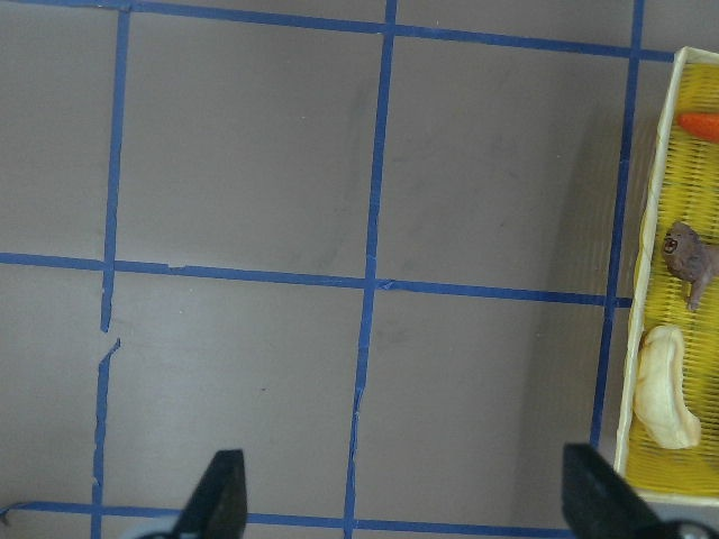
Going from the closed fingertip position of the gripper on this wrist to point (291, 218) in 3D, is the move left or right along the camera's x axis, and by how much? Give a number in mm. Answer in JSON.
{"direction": "left", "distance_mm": 77}

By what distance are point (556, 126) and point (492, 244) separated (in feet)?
0.418

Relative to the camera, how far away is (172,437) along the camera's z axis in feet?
1.630

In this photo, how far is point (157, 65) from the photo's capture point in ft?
1.568

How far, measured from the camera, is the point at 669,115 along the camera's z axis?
438 mm

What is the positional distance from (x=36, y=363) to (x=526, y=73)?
21.11 inches

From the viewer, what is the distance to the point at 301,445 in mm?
502

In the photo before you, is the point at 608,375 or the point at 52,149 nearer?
the point at 52,149

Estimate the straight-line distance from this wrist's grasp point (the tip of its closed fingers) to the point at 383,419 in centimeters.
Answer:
35.4

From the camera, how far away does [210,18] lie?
47.7 cm

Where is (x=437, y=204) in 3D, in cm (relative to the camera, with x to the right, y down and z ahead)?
(7.3, -6.3, 49.6)

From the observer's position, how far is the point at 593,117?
498 mm

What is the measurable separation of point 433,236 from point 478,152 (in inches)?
3.56

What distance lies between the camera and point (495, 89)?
49.2 cm

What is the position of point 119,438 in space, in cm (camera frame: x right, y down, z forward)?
(-22.9, 15.9, 49.5)

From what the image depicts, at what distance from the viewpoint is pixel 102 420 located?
493 millimetres

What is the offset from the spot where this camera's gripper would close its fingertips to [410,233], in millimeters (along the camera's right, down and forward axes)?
(35, -94, 336)

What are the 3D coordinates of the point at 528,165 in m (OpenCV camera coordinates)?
(0.160, -0.101, 0.497)

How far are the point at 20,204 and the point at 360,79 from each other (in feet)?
1.099

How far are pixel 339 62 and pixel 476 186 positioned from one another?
0.173 m

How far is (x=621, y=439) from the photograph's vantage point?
0.442 m

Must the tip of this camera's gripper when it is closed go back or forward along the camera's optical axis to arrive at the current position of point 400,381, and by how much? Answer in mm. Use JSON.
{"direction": "forward", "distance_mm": 343}

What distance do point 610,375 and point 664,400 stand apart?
0.211ft

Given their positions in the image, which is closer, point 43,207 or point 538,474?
point 43,207
